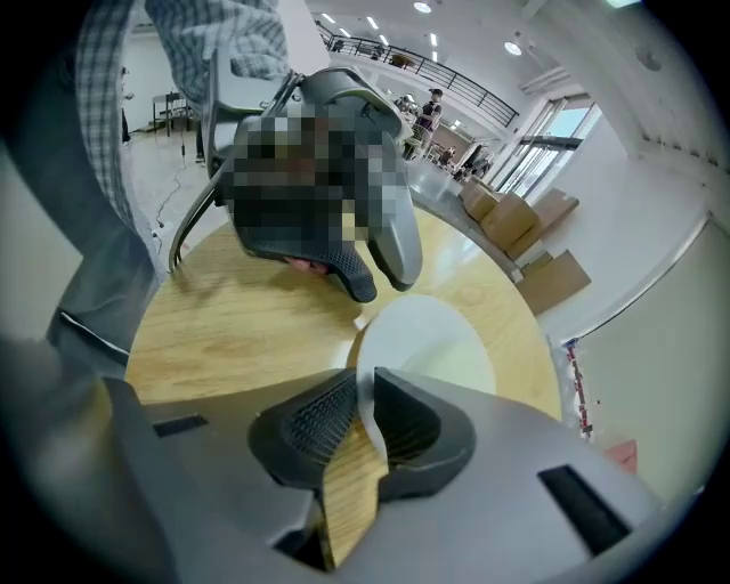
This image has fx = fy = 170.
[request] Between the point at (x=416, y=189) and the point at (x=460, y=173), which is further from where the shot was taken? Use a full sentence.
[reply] Out of the point at (x=460, y=173) and the point at (x=416, y=189), the one further from the camera is the point at (x=460, y=173).
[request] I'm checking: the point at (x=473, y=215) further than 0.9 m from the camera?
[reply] Yes.
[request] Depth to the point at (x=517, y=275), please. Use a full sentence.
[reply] From where the picture was taken, the point at (x=517, y=275) is about 1.87 m away.
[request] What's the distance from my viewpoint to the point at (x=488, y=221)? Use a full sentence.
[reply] The distance between the lens and the point at (x=488, y=221) is 2.05 m.
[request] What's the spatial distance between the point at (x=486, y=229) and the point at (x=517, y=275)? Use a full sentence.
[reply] The distance separating the point at (x=486, y=229) and the point at (x=517, y=275) is roughly 0.75 m.
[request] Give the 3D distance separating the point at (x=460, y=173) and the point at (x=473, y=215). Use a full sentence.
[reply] As the crow flies, the point at (x=460, y=173) to the point at (x=473, y=215) is 3.67 m.
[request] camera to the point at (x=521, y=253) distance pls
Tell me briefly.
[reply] The depth of the point at (x=521, y=253) is 1.84 m.
